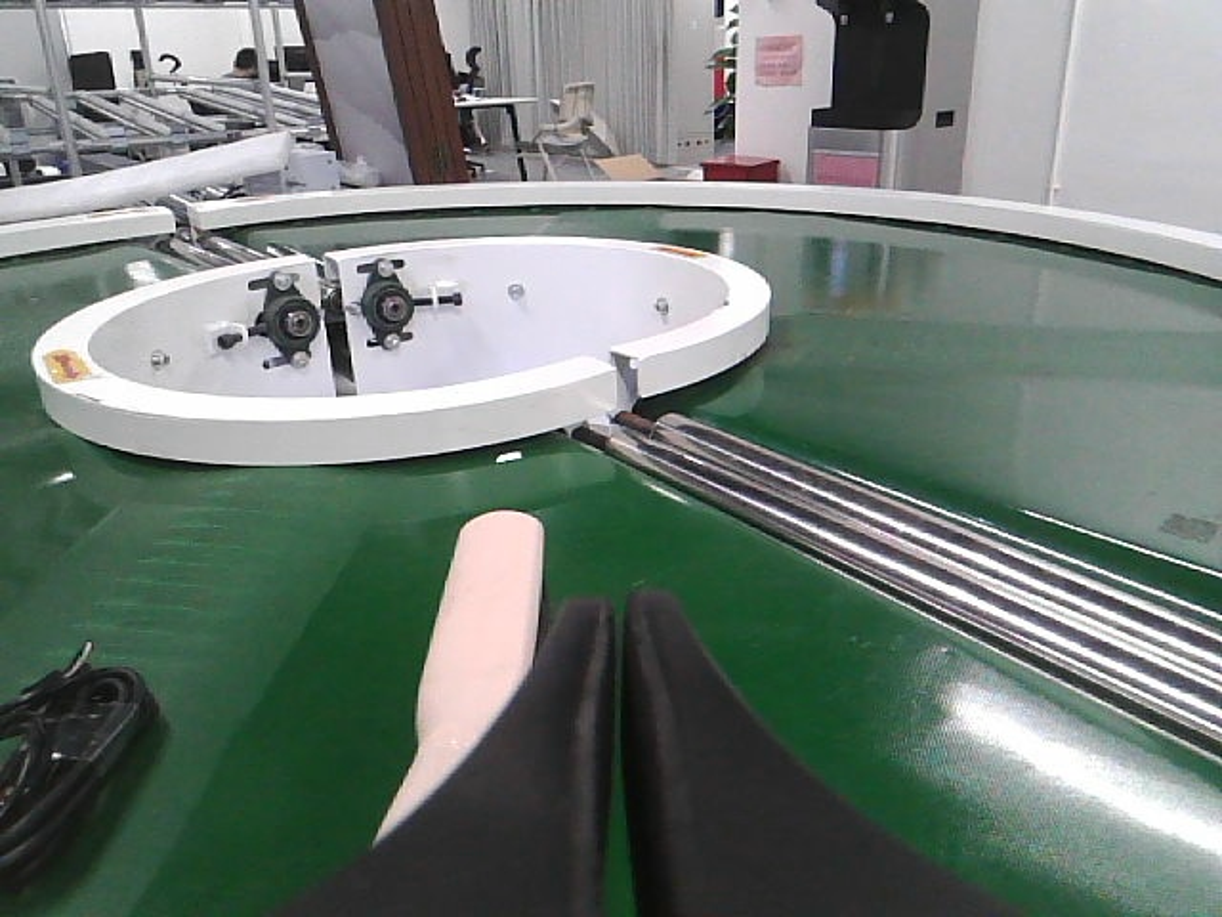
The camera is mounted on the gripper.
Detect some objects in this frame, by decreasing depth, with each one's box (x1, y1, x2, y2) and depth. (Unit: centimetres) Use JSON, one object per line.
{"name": "white roll", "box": [0, 132, 294, 224], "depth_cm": 186.5}
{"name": "black round valve", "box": [361, 279, 414, 344], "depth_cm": 110.2}
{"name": "black round valve", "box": [263, 294, 321, 355], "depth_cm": 102.7}
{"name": "metal rod", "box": [584, 430, 1222, 755], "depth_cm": 38.2}
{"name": "black cable bundle", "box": [0, 642, 157, 885], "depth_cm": 35.5}

